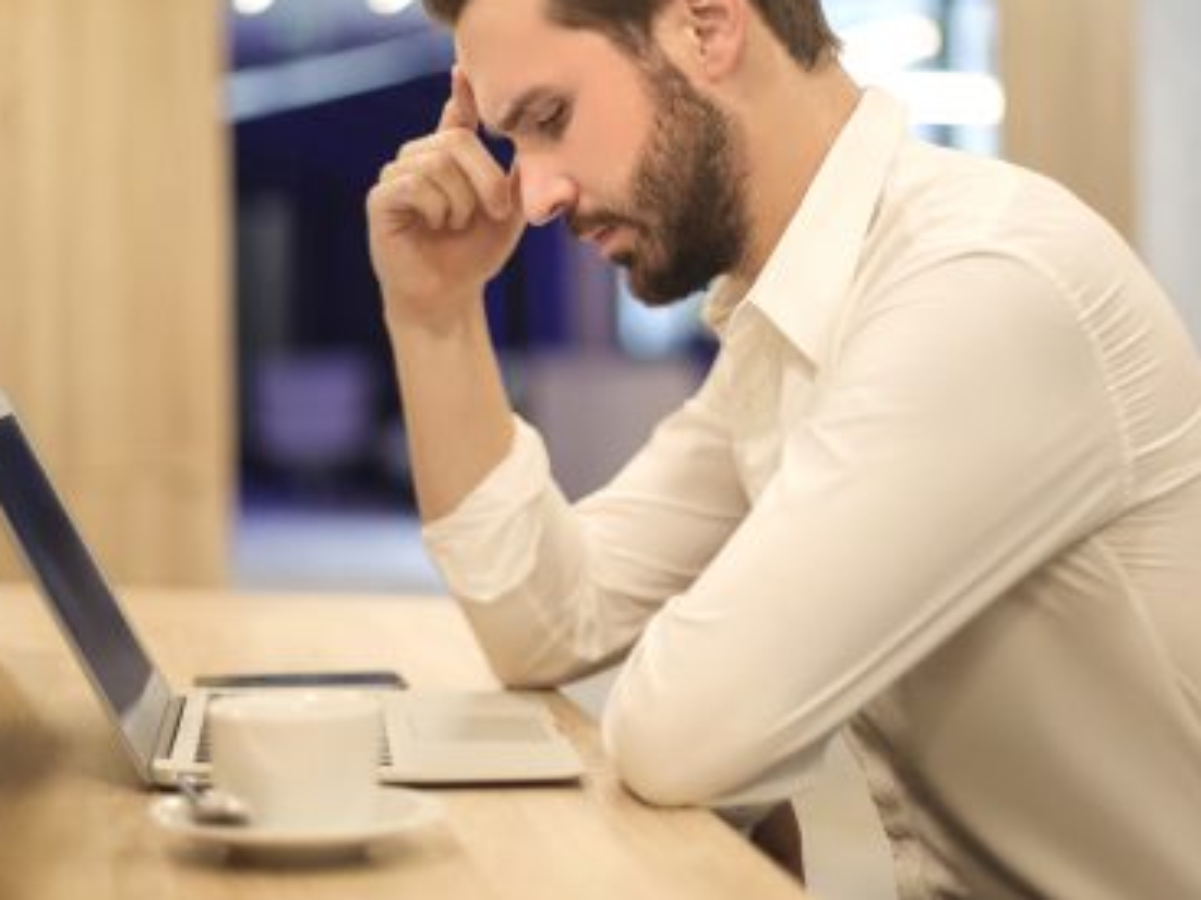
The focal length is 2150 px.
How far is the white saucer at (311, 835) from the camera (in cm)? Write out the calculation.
Endpoints: (152, 820), (439, 813)
Actual size ≈ 15.0 cm
Size in pixels = √((439 - 152)² + (820 - 813)²) = 287 px
Depth = focal length × actual size / size in pixels = 2150 × 15.0 / 287 = 112.4 cm
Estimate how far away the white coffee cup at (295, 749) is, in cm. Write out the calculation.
Endpoints: (212, 756), (381, 756)
Actual size ≈ 9.0 cm
Size in pixels = 381 - 212 = 169 px
Depth = focal length × actual size / size in pixels = 2150 × 9.0 / 169 = 114.5 cm
